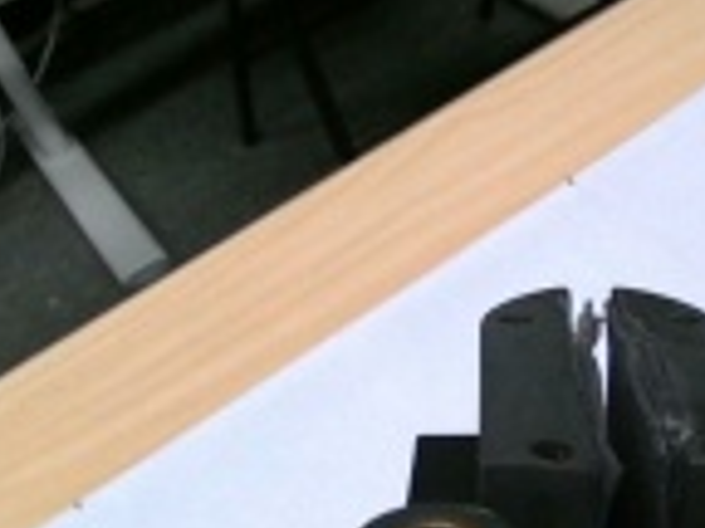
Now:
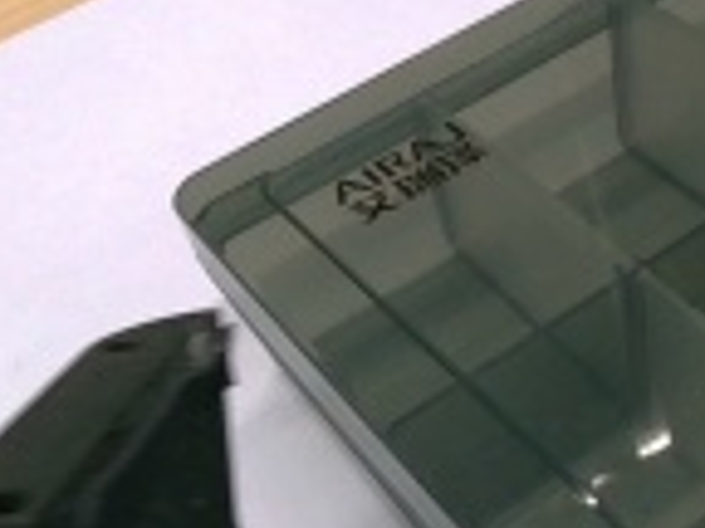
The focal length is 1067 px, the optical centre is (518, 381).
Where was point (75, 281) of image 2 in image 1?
out of view
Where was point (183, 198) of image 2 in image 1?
out of view
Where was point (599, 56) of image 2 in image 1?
out of view
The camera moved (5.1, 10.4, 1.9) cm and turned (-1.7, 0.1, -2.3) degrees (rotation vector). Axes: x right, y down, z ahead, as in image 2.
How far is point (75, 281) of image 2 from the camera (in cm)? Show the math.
In image 1: out of view, so can't triangulate
Depth ~ 24.8 cm
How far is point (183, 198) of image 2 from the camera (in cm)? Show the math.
In image 1: out of view, so can't triangulate
Depth ~ 19.2 cm
